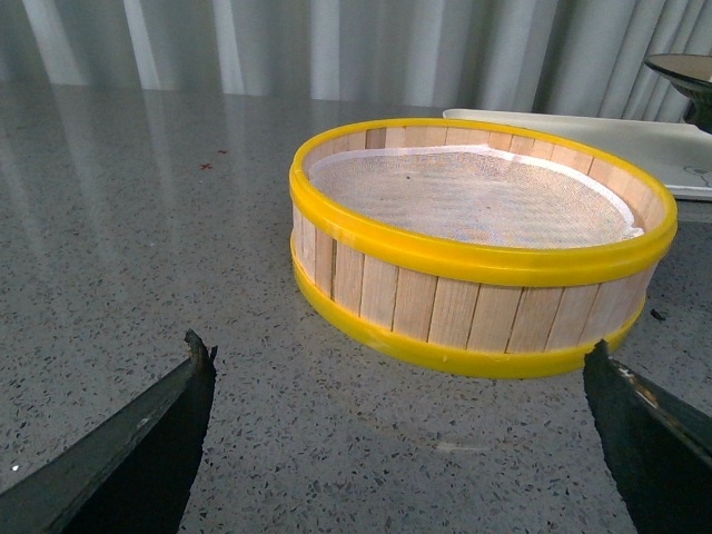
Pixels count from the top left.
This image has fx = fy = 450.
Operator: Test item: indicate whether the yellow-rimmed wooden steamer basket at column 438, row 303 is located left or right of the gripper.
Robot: right
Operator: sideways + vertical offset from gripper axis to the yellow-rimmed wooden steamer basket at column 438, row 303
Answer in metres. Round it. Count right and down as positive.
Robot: (0.03, 0.04)
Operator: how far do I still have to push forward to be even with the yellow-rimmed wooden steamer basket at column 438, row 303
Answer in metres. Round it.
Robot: 0.08
